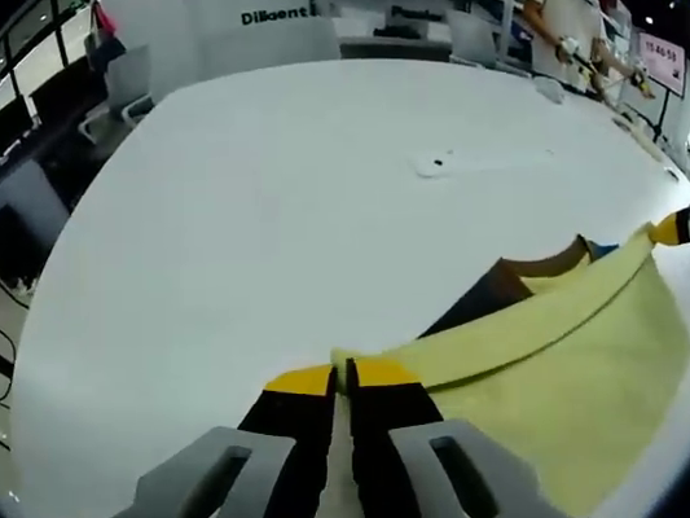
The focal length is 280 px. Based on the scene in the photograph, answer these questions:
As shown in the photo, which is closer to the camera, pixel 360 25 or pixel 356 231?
pixel 356 231

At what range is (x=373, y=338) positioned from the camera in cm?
15.7

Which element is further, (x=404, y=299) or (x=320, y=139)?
(x=320, y=139)

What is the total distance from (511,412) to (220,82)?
2.647 ft

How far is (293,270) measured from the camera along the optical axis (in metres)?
0.188

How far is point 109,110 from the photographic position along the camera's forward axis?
1.108 meters

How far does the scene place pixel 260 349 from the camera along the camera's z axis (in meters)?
0.152

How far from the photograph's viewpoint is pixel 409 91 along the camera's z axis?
43.7 centimetres

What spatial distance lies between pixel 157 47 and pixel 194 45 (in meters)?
0.307

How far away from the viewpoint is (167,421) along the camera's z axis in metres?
0.117

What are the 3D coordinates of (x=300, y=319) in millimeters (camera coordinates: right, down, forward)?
(-27, 37, 165)

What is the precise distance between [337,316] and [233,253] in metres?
0.094

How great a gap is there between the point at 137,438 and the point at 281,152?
0.996 ft

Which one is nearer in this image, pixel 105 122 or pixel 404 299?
pixel 404 299

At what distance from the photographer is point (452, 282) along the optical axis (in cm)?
18.0

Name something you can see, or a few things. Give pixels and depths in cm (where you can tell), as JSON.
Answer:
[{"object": "white table", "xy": [294, 185], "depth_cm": 24.7}, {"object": "pale yellow garment", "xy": [566, 376]}, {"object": "person", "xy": [574, 12]}]

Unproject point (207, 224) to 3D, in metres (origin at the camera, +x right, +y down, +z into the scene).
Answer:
(-0.119, -0.029, 0.217)

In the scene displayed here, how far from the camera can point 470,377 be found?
0.130 metres
